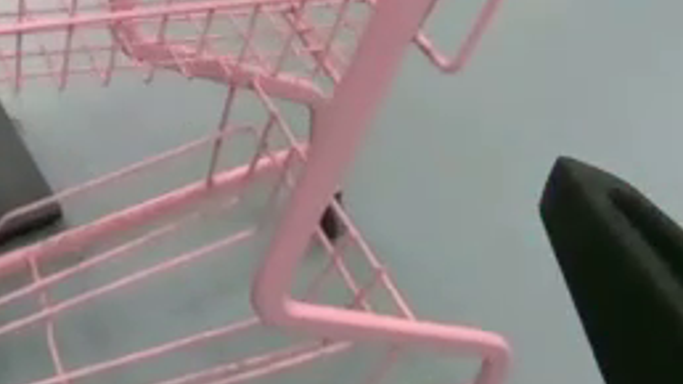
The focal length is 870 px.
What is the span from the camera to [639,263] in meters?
0.11

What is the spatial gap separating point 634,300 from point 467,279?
1.19 meters

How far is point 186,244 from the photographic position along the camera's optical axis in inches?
46.63

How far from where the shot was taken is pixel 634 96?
1615mm

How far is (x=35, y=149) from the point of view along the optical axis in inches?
50.36

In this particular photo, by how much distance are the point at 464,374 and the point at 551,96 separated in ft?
2.06

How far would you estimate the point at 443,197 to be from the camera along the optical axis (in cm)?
139.2

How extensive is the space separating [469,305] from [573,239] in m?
1.15

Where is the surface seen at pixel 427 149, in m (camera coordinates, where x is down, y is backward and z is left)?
(-0.066, -1.458, -0.128)

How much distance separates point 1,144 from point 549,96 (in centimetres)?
91.7

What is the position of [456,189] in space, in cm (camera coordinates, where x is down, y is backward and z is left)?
(-0.3, -140.9, -16.7)

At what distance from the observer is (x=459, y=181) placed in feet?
4.66

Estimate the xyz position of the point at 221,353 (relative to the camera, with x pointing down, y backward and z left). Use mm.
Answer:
(202, -1074, 150)

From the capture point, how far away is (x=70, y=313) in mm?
1064

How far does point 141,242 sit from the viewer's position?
112.5 centimetres

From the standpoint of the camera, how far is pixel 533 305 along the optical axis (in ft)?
4.18

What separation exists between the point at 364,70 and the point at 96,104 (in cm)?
92.4
